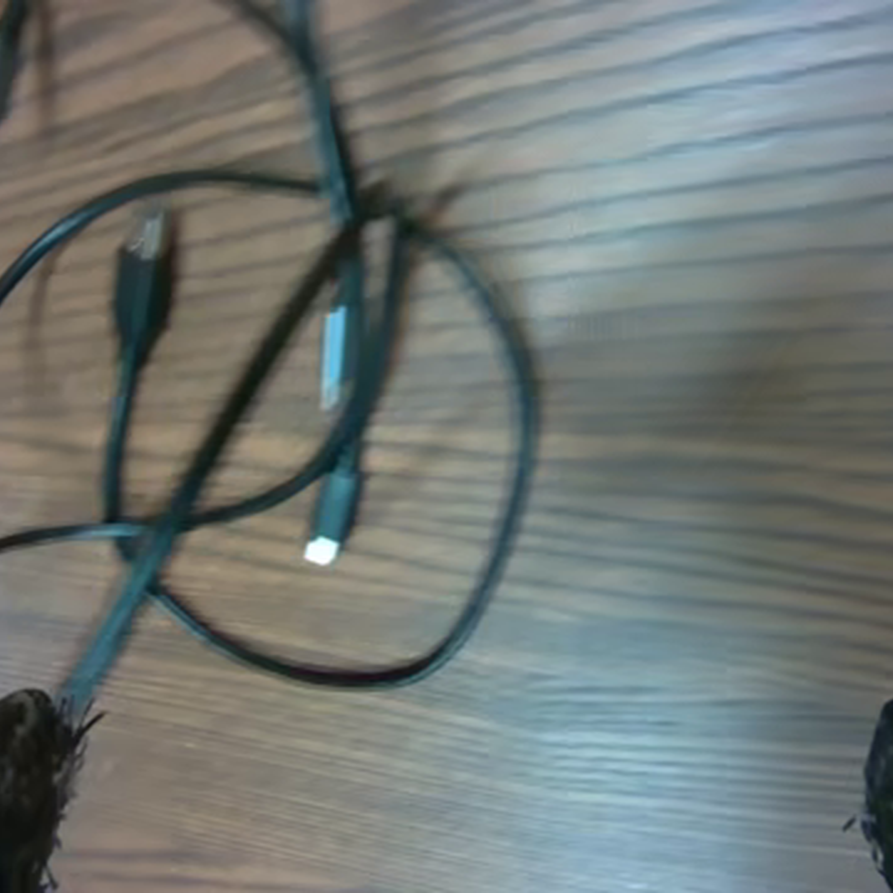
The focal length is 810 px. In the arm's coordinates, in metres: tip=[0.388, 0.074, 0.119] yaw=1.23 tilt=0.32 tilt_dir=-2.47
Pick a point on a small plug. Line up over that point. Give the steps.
Small plug: pixel (145, 264)
Going straight down, the gripper lands at: (616, 455)
Offset right in the picture ≈ -0.143 m
Offset up in the picture ≈ 0.048 m
Picture right, in the arm's axes = (cos(yaw), sin(yaw)) = (cos(1.23), sin(1.23)) = (0.334, 0.942)
Picture up, in the arm's axes = (-sin(yaw), cos(yaw)) = (-0.942, 0.334)
Move = offset right * picture right + offset up * picture up = -0.143 * (0.334, 0.942) + 0.048 * (-0.942, 0.334) = (-0.093, -0.119) m
Goal = tip + move = (0.388, 0.074) + (-0.093, -0.119) = (0.295, -0.045) m
Length of the move = sqrt((-0.093)^2 + (-0.119)^2) = 0.151 m
Lined up already (within 0.02 m)? 0.151 >= 0.02, so no
